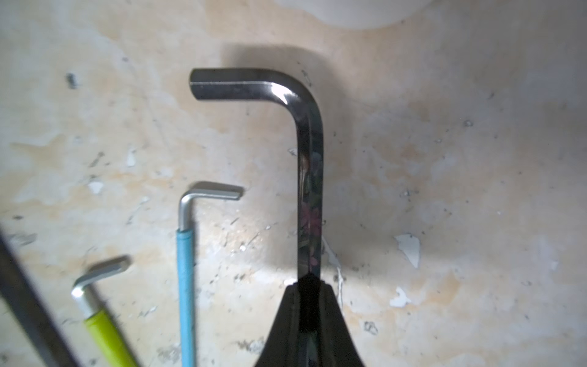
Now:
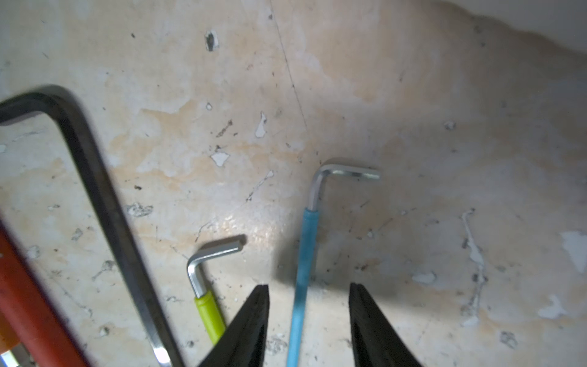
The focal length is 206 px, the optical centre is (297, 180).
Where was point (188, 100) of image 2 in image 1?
[57, 134]
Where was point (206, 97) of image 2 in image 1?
[74, 130]
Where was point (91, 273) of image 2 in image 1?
out of view
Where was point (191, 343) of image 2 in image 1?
[93, 361]
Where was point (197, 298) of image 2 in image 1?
[86, 319]
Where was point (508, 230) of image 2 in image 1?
[355, 236]
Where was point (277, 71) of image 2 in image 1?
[138, 107]
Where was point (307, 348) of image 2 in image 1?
[204, 354]
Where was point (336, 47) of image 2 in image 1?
[187, 87]
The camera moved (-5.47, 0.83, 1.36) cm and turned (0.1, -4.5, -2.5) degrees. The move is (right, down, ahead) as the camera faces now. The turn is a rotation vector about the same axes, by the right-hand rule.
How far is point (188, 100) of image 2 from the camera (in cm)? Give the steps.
Same point in image 1: (57, 134)
Lens distortion: small
Corrected for the turn = (57, 134) rotated by (-0.1, 4.5, 2.5) degrees = (94, 129)
Shift in x = 94 - 188 = -94 px
Pixels from centre = 94 - 297 = -203 px
Depth = (focal length · move right - pixels from centre · move ahead) / shift = (206 · (-5.47) - (-203) · 1.36) / (-94) = (-1126.82 - (-276.08)) / (-94) = -850.74 / (-94) = 9.1 cm
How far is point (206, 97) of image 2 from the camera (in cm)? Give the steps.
Same point in image 1: (74, 130)
Lens distortion: small
Corrected for the turn = (74, 130) rotated by (-0.1, 4.5, 2.5) degrees = (109, 126)
Shift in x = 109 - 206 = -97 px
Pixels from centre = 109 - 297 = -188 px
Depth = (focal length · move right - pixels from centre · move ahead) / shift = (206 · (-5.47) - (-188) · 1.36) / (-97) = (-1126.82 - (-255.68)) / (-97) = -871.14 / (-97) = 9.0 cm
